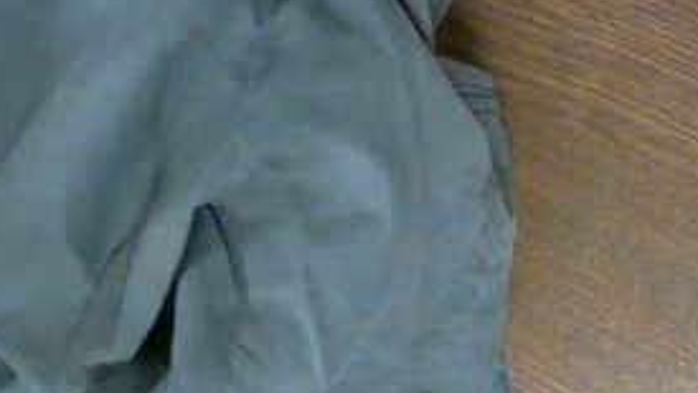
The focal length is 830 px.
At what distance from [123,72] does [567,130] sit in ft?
0.594

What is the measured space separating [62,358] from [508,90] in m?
0.208

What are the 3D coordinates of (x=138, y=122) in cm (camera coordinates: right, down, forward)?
(-7.1, -2.5, 27.5)

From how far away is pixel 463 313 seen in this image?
0.284 metres

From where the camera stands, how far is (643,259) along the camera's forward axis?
33.8 centimetres

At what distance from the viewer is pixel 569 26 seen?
34.6cm

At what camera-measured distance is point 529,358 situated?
0.350 meters

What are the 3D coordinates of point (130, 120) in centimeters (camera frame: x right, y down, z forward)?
(-7.4, -2.6, 27.6)

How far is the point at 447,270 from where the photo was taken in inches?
11.00

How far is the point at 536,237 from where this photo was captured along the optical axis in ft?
1.145

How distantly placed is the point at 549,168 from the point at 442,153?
0.089 metres

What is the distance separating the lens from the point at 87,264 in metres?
0.271

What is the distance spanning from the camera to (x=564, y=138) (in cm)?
34.6

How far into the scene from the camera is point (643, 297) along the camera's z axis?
13.31 inches

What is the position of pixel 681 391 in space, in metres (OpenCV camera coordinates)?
(0.132, 0.078, 0.334)
